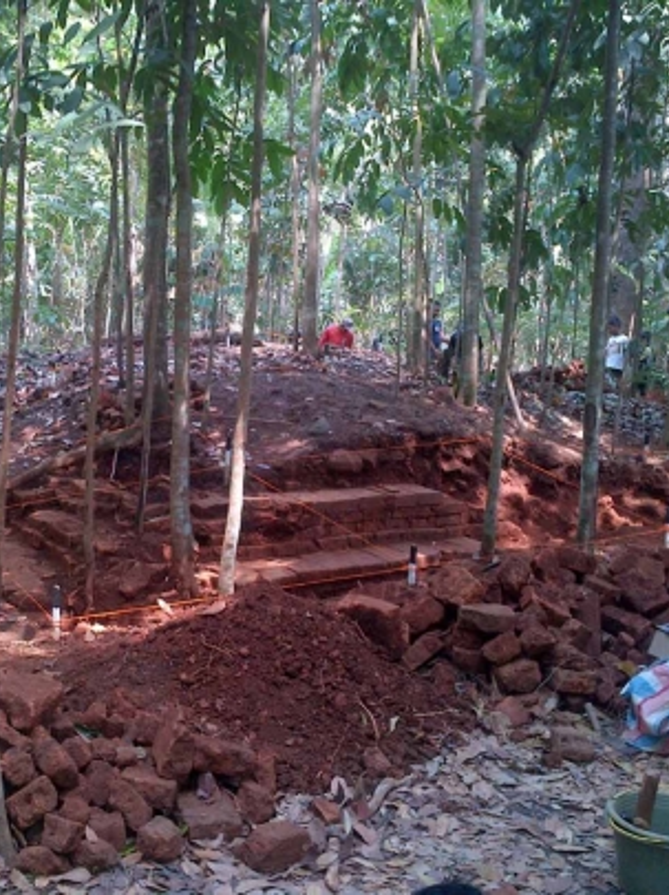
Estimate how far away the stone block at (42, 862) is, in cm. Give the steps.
Endpoints: (15, 862), (68, 862)
Physical size ~ 18.3 cm
Size in the image = 68 - 15 = 53 px
Focal length ~ 960 px
Depth = focal length * physical size / size in the image = 960 * 18.3 / 53 = 331.5 cm
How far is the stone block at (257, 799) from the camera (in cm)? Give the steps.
Endpoints: (254, 781), (254, 824)
Physical size ~ 17.0 cm
Size in the image = 824 - 781 = 43 px
Depth = focal length * physical size / size in the image = 960 * 17.0 / 43 = 379.5 cm
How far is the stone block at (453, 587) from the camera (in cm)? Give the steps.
Endpoints: (428, 585), (485, 585)
Physical size ~ 31.9 cm
Size in the image = 485 - 428 = 57 px
Depth = focal length * physical size / size in the image = 960 * 31.9 / 57 = 537.3 cm
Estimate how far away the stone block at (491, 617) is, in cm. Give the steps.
Endpoints: (457, 617), (517, 621)
Physical size ~ 32.3 cm
Size in the image = sqrt((517 - 457)**2 + (621 - 617)**2) = 60 px
Depth = focal length * physical size / size in the image = 960 * 32.3 / 60 = 516.8 cm
